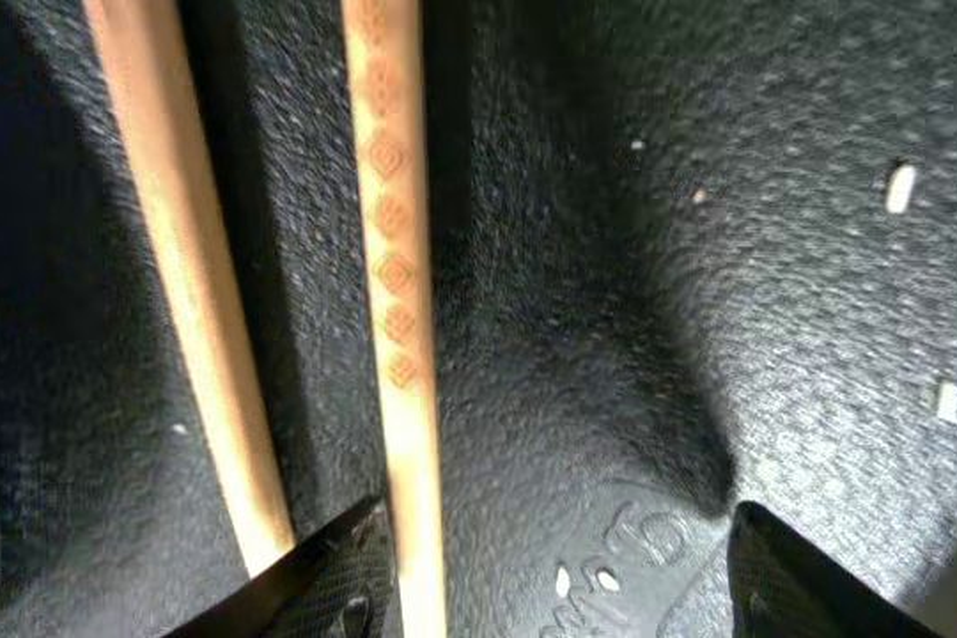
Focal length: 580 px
Please report the up or down distance, in the wrist camera image, between the gripper's pointing line and the round black tray near <789, 266>. Answer in centimetres. Just the number. Positive means down.
-4.5
The chopsticks near <396, 266>, left or right of the fingertips, and how much? Answer in centimetres. Just the number. Count right as positive.
-2.0
Quick one: is the round black tray near <789, 266> leftward of the tool tip? Reply YES or NO.
NO
